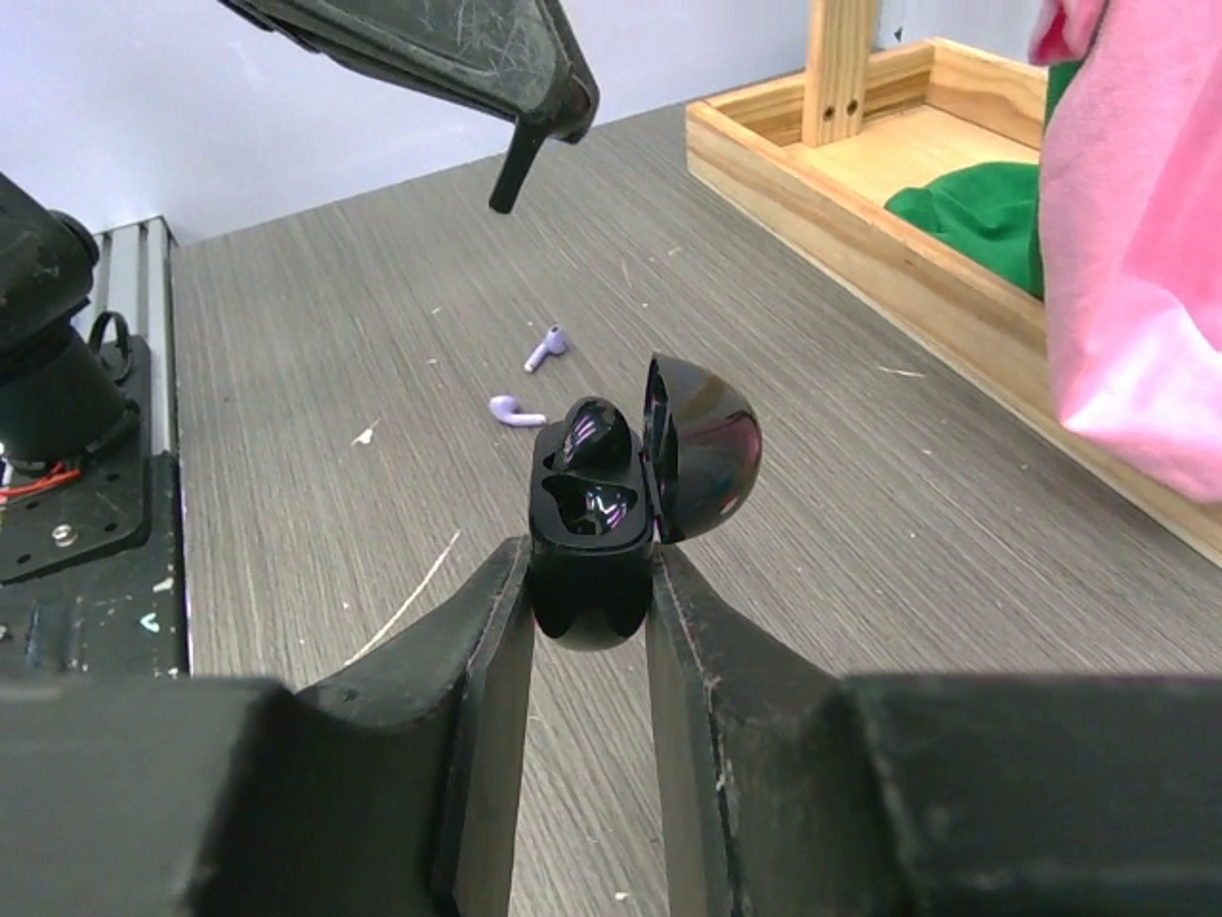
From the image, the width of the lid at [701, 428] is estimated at 1.9 centimeters.
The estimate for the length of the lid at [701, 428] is 2.7 centimeters.
